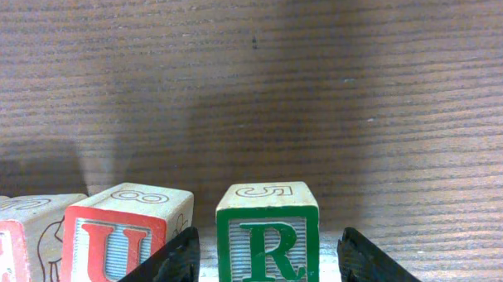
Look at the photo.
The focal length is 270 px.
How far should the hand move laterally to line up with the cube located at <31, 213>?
left by 7.3 cm
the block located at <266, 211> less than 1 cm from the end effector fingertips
nope
